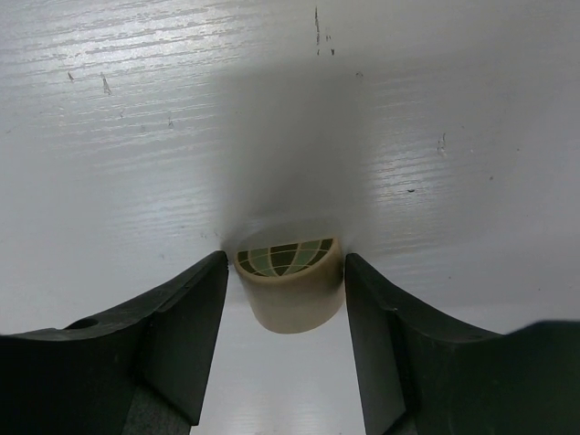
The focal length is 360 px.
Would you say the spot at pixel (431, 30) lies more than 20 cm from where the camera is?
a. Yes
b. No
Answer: b. No
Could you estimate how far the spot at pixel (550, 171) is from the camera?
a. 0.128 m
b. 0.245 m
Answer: a. 0.128 m
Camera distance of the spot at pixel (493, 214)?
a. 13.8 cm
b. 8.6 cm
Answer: a. 13.8 cm
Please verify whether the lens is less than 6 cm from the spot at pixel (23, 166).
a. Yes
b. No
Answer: b. No
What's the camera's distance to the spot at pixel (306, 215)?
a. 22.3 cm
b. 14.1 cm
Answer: b. 14.1 cm
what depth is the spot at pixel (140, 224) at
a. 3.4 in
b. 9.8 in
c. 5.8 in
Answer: c. 5.8 in
